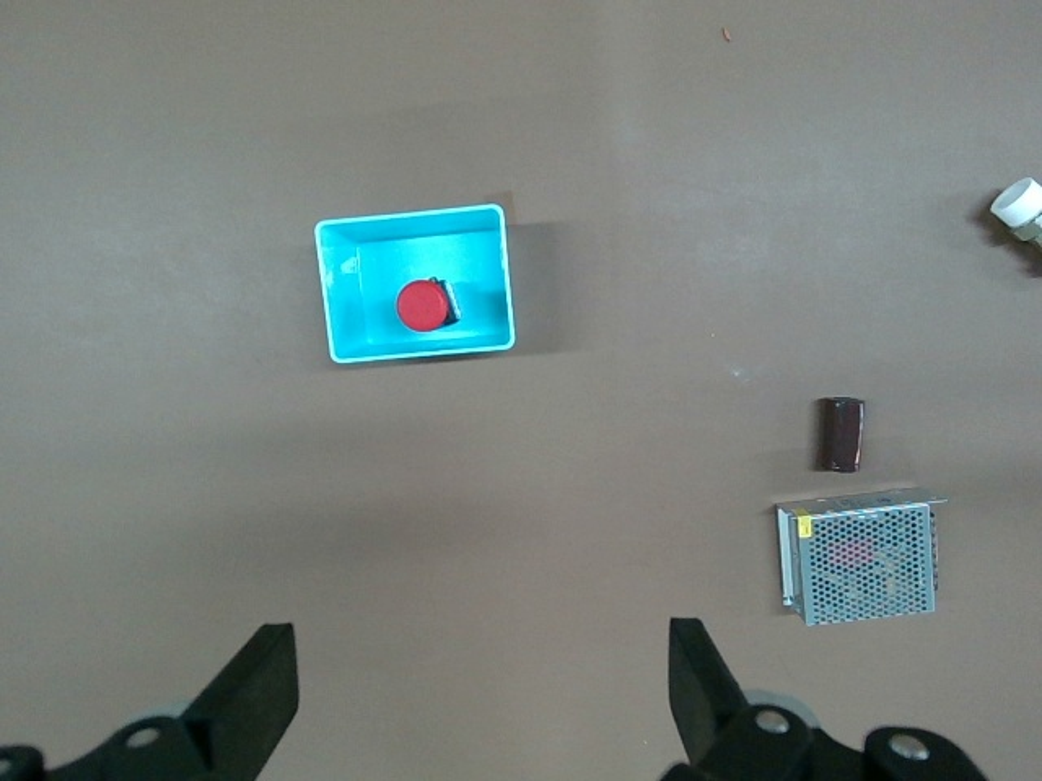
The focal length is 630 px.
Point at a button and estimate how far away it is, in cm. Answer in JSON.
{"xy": [422, 303], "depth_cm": 47.4}
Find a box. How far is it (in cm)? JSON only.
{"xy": [352, 261], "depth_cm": 53.3}
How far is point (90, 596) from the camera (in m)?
0.600
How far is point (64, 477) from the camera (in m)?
0.584
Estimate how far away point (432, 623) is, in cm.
59.1
